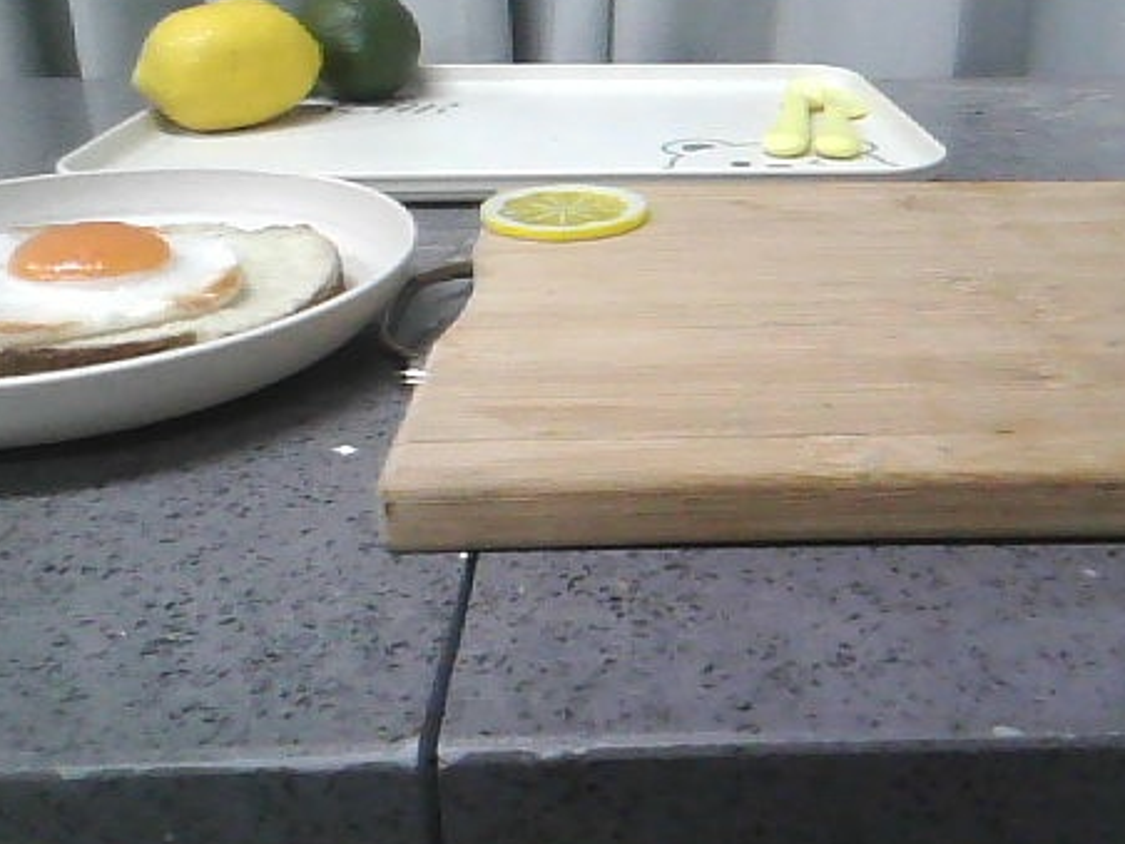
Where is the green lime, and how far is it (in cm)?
(367, 31), 65.6 cm
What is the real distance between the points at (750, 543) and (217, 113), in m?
0.451
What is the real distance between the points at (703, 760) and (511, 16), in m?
0.708
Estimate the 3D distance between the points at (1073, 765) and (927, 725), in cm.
2.6
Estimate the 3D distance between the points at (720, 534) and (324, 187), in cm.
23.6
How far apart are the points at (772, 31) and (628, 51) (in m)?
0.118
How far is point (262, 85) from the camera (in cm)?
60.6
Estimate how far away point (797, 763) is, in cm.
20.8
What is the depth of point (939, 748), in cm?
20.9
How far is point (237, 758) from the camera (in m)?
0.203
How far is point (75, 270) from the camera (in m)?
0.337
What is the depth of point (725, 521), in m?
0.259
